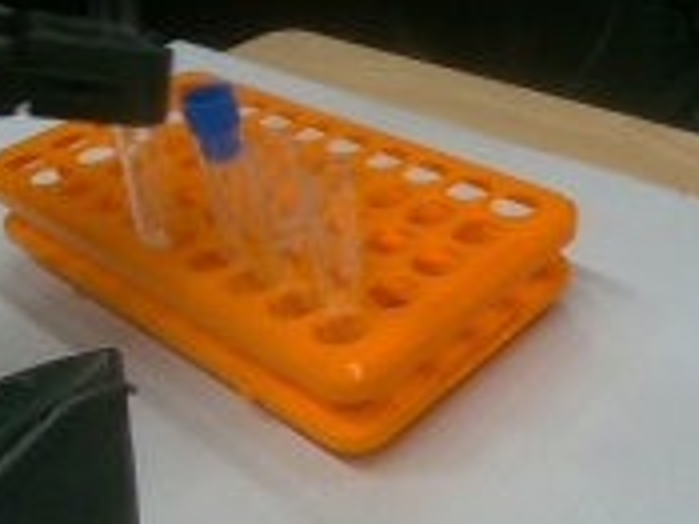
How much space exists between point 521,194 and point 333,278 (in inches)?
3.94

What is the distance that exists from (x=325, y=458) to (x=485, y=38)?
146.6 centimetres

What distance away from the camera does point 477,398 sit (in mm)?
307

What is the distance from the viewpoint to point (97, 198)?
368 mm

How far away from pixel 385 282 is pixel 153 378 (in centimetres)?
10.8

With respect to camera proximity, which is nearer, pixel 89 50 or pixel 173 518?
pixel 89 50

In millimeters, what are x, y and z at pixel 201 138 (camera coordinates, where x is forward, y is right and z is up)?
(266, -42, 36)

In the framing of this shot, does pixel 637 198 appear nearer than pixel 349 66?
Yes

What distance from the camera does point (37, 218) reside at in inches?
14.85

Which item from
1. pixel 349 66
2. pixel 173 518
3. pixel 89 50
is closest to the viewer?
pixel 89 50

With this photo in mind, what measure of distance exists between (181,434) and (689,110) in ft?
5.590

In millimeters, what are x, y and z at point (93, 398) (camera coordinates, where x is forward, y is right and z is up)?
(82, -23, -12)

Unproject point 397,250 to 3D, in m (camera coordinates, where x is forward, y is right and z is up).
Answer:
(0.315, 0.018, 0.004)

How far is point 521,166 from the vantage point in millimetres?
443

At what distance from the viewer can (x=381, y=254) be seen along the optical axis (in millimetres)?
318

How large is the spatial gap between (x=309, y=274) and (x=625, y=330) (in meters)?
0.127

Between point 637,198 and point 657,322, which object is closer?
point 657,322

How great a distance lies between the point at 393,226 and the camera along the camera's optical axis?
31.8 cm

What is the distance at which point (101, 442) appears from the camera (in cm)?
8.3

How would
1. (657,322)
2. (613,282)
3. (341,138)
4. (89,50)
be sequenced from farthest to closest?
(341,138) → (613,282) → (657,322) → (89,50)

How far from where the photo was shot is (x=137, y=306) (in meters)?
0.349

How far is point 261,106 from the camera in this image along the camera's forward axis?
42.9 cm

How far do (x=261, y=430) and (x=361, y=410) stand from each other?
5.0cm
